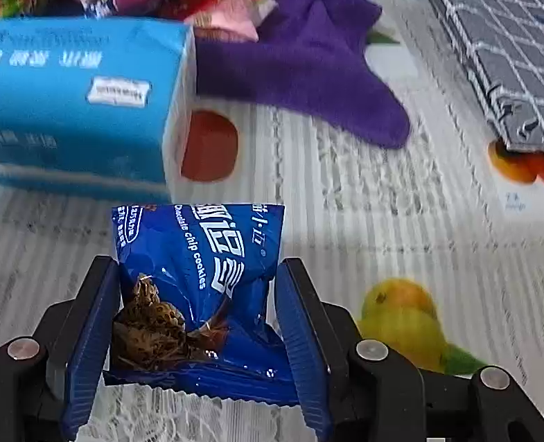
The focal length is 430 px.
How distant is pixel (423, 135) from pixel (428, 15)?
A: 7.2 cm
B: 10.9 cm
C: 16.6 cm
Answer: C
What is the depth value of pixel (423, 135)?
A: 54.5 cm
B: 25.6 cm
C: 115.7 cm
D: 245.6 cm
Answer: B
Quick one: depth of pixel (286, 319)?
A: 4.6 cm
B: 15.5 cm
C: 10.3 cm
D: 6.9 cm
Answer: C
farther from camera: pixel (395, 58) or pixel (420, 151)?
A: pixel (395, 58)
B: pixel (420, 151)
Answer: A
